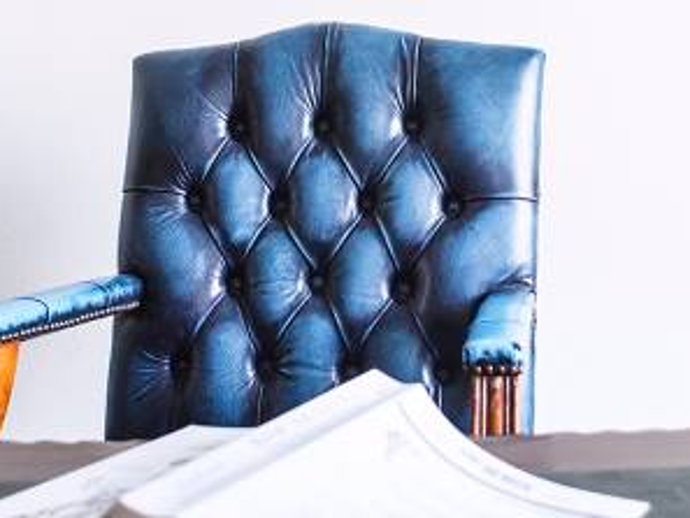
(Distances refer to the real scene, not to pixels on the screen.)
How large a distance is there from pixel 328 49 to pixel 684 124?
0.70 meters

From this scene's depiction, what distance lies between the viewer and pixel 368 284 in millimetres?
1241

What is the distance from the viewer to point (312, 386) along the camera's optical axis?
1.23 m

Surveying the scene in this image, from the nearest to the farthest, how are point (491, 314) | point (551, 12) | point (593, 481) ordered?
point (593, 481), point (491, 314), point (551, 12)

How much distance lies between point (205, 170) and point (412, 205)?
25cm

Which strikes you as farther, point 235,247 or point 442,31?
point 442,31

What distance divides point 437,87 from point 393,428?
737mm

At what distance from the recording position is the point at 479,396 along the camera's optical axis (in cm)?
91

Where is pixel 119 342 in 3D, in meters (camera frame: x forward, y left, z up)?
(1.27, 0.26, -0.10)

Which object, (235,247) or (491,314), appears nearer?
(491,314)

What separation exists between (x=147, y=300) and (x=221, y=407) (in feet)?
0.51

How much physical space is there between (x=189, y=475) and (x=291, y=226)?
0.81 m

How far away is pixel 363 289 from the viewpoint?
48.8 inches

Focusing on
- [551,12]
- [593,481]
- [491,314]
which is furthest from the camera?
[551,12]

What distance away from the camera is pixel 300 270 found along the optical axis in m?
1.27

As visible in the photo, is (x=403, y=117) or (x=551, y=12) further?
(x=551, y=12)

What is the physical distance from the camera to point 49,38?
170 centimetres

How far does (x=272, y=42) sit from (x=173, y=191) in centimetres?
21

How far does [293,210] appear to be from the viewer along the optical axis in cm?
128

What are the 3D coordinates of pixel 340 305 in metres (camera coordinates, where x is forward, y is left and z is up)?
(1.25, 0.01, -0.05)

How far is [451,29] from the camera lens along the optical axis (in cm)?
169

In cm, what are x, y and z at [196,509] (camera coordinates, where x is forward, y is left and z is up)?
(42, 6, -10)

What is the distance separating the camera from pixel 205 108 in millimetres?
1294
